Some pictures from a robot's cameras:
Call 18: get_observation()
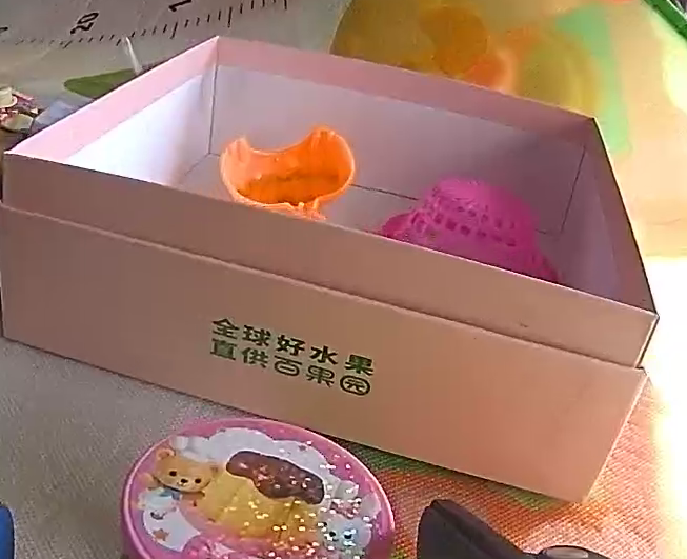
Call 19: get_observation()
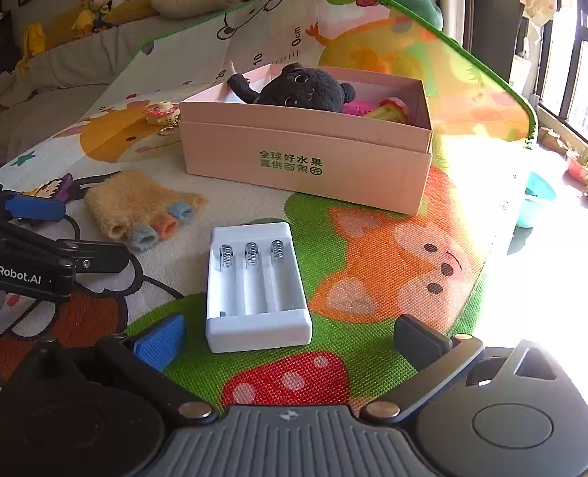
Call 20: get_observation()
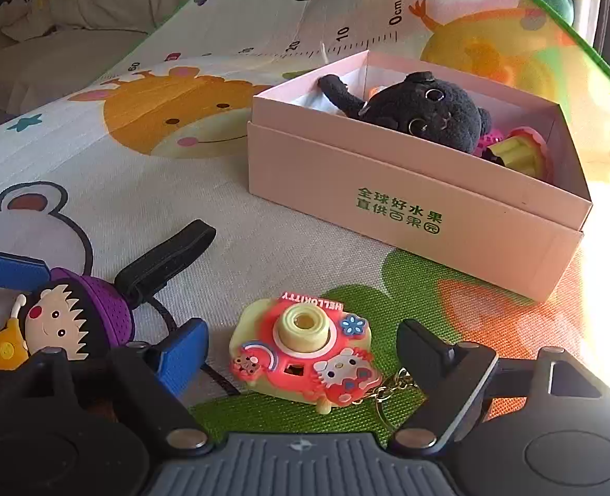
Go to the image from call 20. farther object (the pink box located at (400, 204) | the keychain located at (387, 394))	The pink box.
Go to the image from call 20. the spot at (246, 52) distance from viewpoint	0.65m.
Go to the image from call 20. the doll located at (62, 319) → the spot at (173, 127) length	0.24m.
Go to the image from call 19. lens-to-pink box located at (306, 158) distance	0.23m.
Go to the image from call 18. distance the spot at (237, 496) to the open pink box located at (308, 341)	0.08m.
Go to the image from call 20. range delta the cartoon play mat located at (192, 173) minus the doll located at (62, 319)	0.12m.
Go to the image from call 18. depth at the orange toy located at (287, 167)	0.36m.
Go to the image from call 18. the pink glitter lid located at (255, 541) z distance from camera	0.15m.
